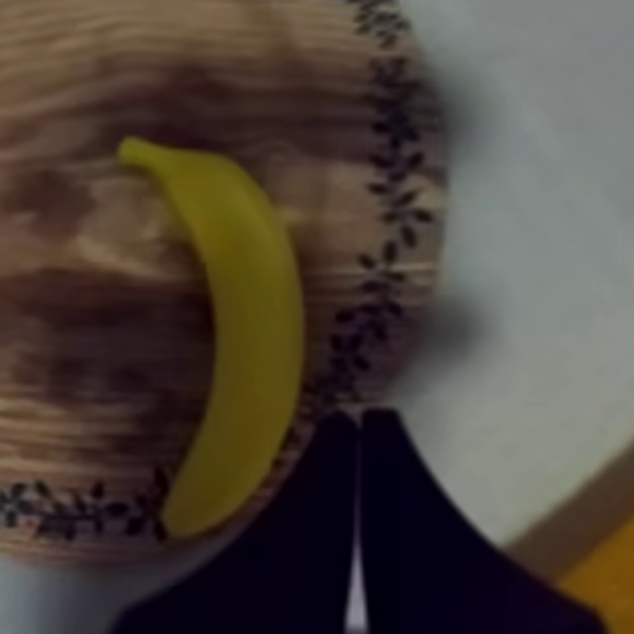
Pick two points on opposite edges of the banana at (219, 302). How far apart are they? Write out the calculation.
Physical size ≈ 12.4 cm
Edges: (202, 152), (243, 503)
Size in pixels = √((243 - 202)² + (503 - 152)²) = 353 px
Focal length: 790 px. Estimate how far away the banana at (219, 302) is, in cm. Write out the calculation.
Distance from the camera = focal length × physical size / size in pixels = 790 × 12.4 / 353 = 27.8 cm
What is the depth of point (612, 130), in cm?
33.4
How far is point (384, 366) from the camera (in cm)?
29.5
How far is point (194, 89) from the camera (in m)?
0.295
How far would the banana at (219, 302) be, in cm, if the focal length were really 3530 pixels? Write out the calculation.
Distance from the camera = focal length × physical size / size in pixels = 3530 × 12.4 / 353 = 124.0 cm
